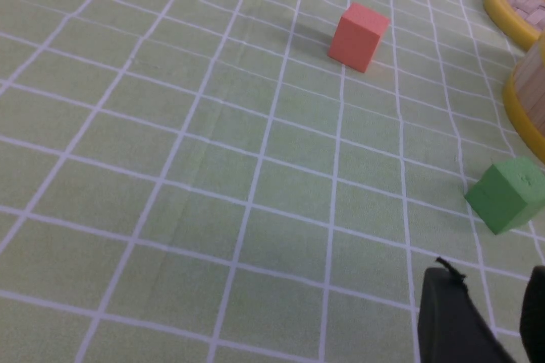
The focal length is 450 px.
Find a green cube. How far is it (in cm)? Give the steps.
Pixel: (511, 194)
Edge pixels: (480, 218), (538, 168)
Size in pixels = √((538 - 480)² + (218 - 168)²) = 77 px
Actual size ≈ 5.0 cm
Distance from the camera = focal length · actual size / size in pixels = 450 · 5.0 / 77 = 29.2 cm
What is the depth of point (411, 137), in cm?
34.2
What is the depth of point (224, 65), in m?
0.328
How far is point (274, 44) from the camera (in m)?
0.368
